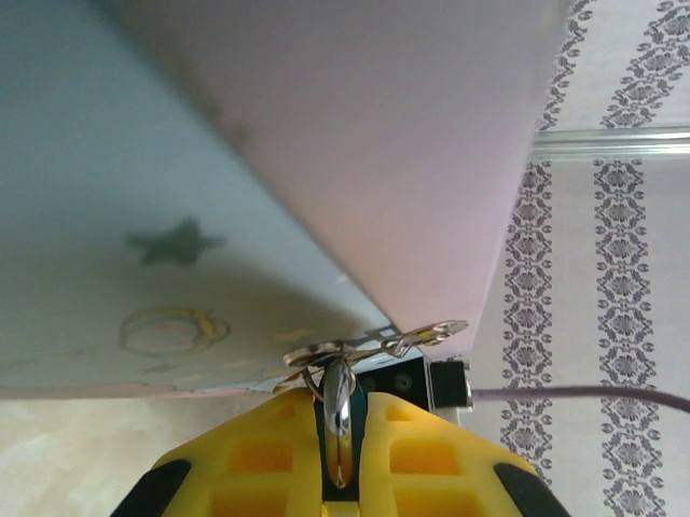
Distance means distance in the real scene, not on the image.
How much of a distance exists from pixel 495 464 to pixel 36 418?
121 millimetres

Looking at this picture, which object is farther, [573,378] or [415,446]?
[573,378]

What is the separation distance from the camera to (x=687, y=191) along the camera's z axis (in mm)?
652

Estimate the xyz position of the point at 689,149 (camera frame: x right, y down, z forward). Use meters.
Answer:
(0.551, -0.177, 0.657)

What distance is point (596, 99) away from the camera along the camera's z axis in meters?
0.626

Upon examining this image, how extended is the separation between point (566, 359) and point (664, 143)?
37.8 centimetres

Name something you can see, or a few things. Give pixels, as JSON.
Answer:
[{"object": "tin", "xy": [163, 215]}, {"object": "key", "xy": [342, 430]}, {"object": "wire ring", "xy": [321, 353]}]

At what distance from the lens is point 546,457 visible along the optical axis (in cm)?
60.5

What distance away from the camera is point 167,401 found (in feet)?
0.557

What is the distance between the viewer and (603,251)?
663 mm

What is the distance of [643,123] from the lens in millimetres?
662

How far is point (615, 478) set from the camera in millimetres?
577

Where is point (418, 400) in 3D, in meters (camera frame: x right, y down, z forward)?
(0.039, 0.067, 0.205)

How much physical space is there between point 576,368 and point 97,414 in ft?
2.178

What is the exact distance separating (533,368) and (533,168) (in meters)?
0.340

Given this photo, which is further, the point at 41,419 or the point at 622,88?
the point at 622,88

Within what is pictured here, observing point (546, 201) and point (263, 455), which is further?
point (546, 201)

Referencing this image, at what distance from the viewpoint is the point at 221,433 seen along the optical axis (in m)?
0.072
